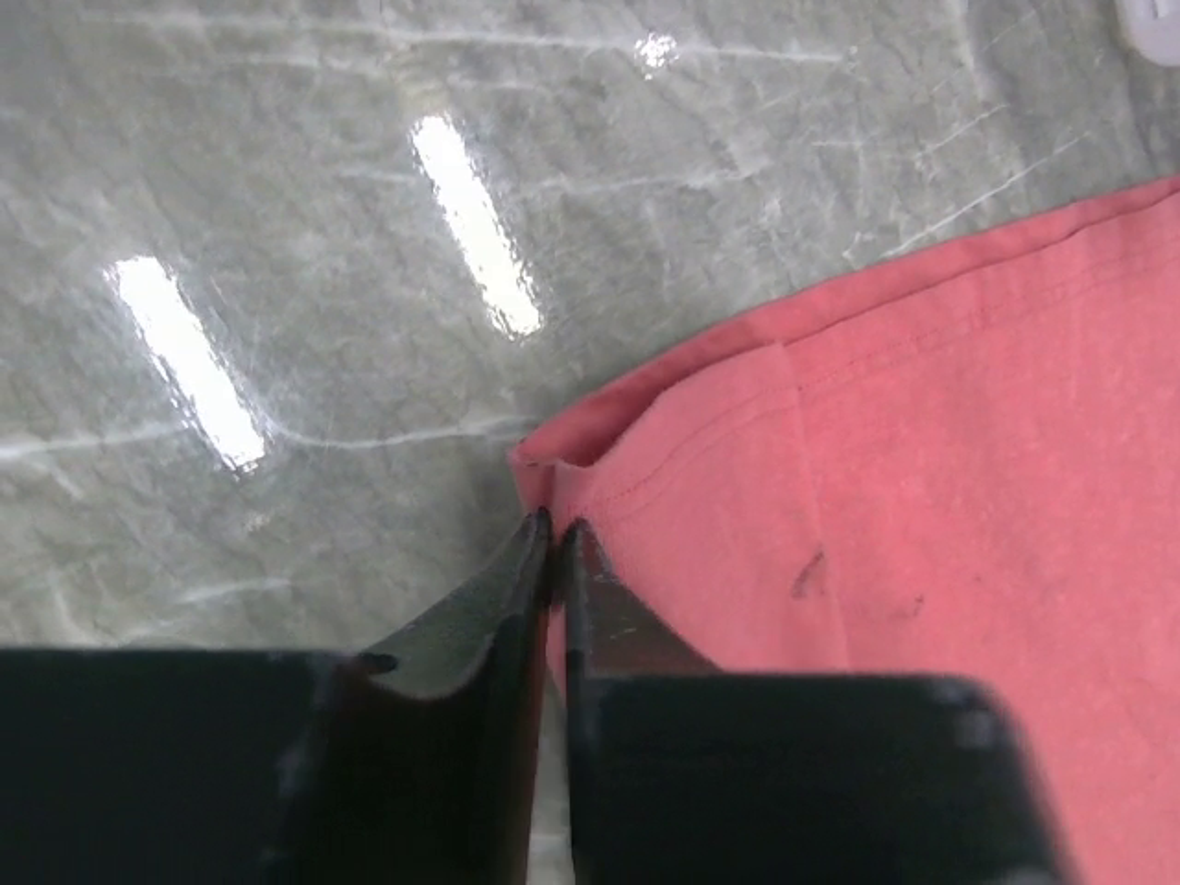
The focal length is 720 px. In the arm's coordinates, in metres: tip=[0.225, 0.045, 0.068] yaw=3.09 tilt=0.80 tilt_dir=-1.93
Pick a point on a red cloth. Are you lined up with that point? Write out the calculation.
Red cloth: at (908, 469)
Going straight down, the gripper lands at: (506, 483)
Gap right in the picture ≈ 0.134 m
Gap up in the picture ≈ 0.000 m
Picture right, in the arm's axes = (cos(yaw), sin(yaw)) = (cos(3.09), sin(3.09)) = (-0.999, 0.052)
Picture up, in the arm's axes = (-sin(yaw), cos(yaw)) = (-0.052, -0.999)
Move = gap right * picture right + gap up * picture up = 0.134 * (-0.999, 0.052) + 0.000 * (-0.052, -0.999) = (-0.134, 0.007) m
Goal = tip + move = (0.225, 0.045) + (-0.134, 0.007) = (0.091, 0.052) m
Distance to move = sqrt((-0.134)^2 + 0.007^2) = 0.134 m
Lined up (within 0.02 m)? 0.134 >= 0.02, so no
